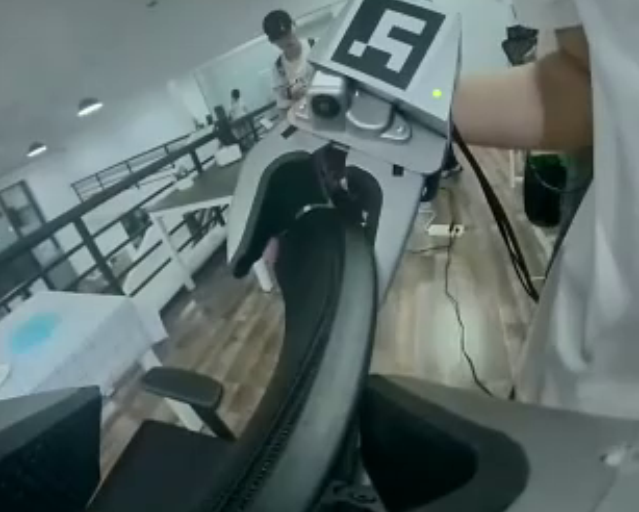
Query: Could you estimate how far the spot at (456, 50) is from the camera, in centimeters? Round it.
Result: About 16 cm from the camera.
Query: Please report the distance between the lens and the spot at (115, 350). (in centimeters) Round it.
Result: I'd estimate 90 cm.
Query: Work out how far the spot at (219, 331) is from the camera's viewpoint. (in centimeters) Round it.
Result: Its depth is about 194 cm.
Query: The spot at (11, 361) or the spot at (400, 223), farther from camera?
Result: I'd go with the spot at (11, 361).
